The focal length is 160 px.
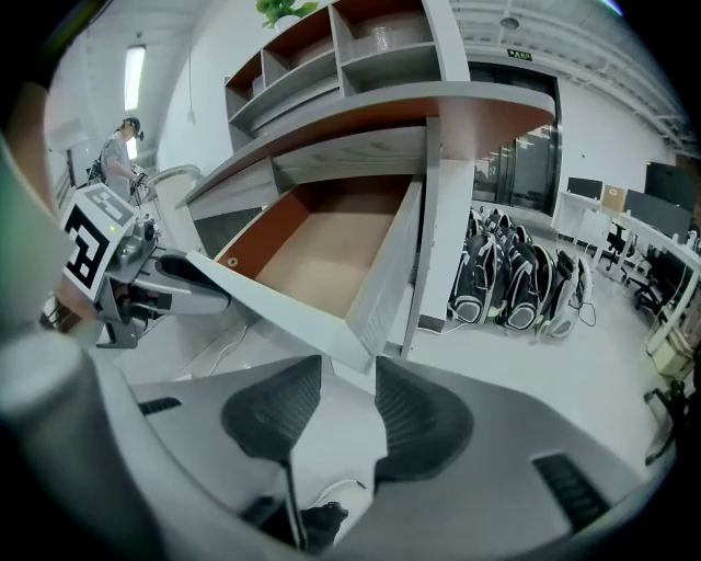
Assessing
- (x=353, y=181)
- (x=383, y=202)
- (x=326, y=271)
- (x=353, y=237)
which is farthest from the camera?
(x=353, y=181)

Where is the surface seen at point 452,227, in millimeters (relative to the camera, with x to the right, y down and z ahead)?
(328, -160, 464)

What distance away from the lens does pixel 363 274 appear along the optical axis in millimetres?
166

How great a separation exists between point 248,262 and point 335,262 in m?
0.114

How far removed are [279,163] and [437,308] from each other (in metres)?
0.716

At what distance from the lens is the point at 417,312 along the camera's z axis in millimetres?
216

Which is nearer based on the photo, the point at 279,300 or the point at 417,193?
the point at 279,300

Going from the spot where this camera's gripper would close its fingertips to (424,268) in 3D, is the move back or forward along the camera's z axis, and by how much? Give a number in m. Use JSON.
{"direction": "forward", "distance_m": 0.071}

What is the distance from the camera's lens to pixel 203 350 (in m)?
0.712

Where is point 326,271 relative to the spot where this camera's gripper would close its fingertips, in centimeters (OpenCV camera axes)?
(-1.8, -6.0, 7.6)

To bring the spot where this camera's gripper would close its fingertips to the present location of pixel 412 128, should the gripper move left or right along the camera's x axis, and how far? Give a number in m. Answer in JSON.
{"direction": "right", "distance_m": 0.062}

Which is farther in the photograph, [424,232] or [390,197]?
[390,197]

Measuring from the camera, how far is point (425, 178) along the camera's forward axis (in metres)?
0.142

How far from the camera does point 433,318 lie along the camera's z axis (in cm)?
68.1

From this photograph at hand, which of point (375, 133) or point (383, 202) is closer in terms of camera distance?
point (375, 133)

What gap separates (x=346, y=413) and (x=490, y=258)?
2.631 ft

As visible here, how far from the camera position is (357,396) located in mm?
477

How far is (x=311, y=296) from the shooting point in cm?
16.8

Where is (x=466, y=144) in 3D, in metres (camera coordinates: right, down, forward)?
(0.197, -0.226, 0.199)

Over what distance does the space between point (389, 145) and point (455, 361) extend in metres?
0.783

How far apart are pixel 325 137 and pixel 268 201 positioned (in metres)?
0.141

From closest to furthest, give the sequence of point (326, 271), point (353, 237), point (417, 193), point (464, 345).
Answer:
point (417, 193) < point (326, 271) < point (353, 237) < point (464, 345)

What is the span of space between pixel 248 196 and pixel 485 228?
1167mm

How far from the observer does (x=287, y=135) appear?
125mm

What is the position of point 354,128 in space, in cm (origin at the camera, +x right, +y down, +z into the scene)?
(0.5, -14.7, 13.1)

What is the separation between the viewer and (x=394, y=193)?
23.7cm

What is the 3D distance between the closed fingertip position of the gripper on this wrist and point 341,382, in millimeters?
511
